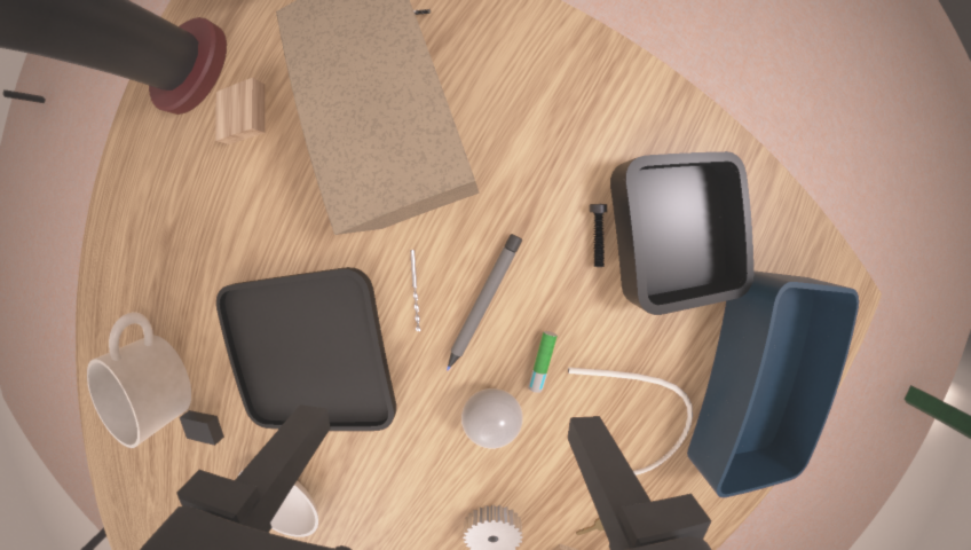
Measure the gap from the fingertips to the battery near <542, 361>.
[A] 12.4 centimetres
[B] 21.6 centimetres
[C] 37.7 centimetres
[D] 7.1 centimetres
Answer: A
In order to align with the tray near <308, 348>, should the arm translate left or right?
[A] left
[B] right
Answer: A
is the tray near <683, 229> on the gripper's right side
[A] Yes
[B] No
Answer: A
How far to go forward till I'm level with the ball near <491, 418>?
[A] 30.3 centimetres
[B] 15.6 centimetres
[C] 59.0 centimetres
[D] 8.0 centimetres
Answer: D
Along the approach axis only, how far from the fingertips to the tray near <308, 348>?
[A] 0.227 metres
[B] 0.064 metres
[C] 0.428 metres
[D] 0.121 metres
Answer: D
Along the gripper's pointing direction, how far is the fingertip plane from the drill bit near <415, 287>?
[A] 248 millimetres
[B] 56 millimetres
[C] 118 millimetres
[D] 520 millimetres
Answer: C
